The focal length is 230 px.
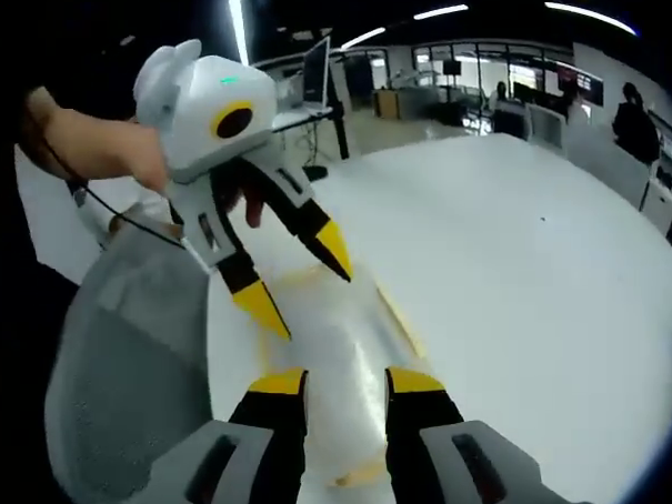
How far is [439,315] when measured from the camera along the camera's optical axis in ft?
0.782

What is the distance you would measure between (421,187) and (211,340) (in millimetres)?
474

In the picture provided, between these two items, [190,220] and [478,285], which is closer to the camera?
[190,220]

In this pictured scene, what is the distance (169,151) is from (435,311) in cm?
28.2

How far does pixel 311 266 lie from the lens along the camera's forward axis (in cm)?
33.8

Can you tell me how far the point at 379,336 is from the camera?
0.774ft

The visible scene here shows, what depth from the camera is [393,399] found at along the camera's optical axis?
0.254 feet

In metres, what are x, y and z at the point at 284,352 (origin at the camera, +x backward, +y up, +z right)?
(-0.241, -0.111, -0.058)

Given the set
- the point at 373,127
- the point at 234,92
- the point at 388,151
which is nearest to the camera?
the point at 234,92

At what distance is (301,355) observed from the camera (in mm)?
236

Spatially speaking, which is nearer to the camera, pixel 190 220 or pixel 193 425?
pixel 190 220

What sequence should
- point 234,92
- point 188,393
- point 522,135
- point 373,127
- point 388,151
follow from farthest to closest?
point 373,127, point 522,135, point 388,151, point 188,393, point 234,92

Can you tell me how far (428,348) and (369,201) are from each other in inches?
12.19

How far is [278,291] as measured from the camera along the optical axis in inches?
12.34

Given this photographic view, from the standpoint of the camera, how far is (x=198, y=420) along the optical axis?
0.188 metres

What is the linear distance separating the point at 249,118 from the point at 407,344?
23.9 cm

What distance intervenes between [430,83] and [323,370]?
563.2cm

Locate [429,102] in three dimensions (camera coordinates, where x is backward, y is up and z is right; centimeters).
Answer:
(-395.6, 318.0, 193.2)

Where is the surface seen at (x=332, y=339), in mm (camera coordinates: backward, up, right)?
(-245, -95, -4)

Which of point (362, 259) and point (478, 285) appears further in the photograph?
point (362, 259)

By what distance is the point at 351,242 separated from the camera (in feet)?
1.191

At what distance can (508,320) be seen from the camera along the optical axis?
0.208m

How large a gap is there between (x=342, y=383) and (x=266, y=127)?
22.8 centimetres
